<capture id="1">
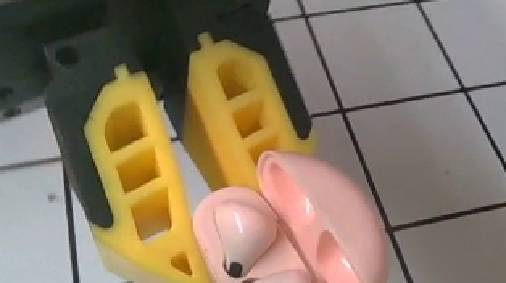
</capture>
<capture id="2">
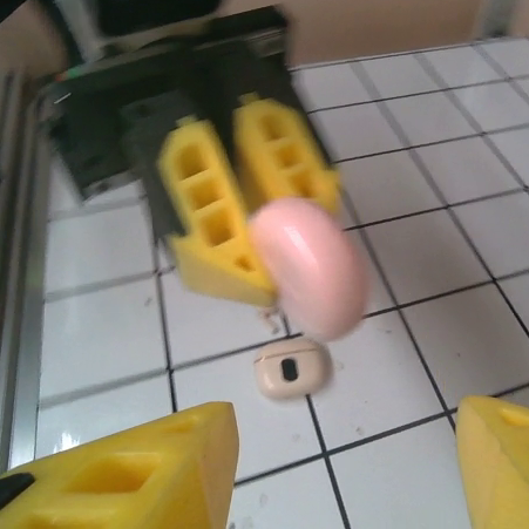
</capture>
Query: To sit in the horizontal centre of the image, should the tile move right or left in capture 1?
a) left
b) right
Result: a)
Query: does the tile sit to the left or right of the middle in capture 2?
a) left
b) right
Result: a)
